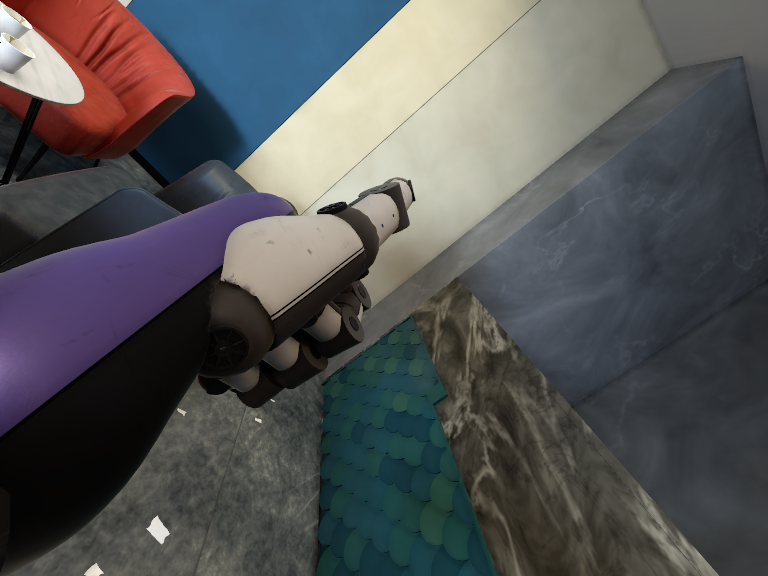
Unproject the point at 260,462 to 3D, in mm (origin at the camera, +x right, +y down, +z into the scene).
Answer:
(-549, 775, 1502)

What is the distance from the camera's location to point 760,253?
2510 mm

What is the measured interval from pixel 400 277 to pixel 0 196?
2125 millimetres

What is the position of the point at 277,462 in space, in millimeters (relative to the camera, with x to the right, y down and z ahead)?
(-498, 817, 1582)

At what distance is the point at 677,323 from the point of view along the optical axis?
2.686m

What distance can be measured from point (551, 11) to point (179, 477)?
124.62 inches

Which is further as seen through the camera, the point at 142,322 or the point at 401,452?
the point at 401,452

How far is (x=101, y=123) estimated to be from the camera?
1.477m

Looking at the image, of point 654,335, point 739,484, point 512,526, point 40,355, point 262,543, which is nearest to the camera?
point 40,355

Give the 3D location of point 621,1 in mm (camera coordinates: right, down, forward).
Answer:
(1519, -1832, 2161)

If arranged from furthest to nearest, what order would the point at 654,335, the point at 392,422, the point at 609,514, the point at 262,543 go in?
the point at 654,335 > the point at 392,422 > the point at 262,543 > the point at 609,514

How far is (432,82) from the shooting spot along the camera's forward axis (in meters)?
2.250

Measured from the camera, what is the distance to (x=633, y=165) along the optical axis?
2083mm

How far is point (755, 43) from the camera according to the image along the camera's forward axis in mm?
1819

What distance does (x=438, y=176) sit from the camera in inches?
96.15

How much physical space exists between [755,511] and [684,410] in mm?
641

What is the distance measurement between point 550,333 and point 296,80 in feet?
8.248

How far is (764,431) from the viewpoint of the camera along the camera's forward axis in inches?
81.42

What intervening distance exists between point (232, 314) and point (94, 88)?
2216mm

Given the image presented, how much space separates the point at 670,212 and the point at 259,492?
2.909 metres

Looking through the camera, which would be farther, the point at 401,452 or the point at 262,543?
the point at 401,452

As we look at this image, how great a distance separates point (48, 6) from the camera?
152.4 centimetres

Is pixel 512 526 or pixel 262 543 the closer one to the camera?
pixel 512 526
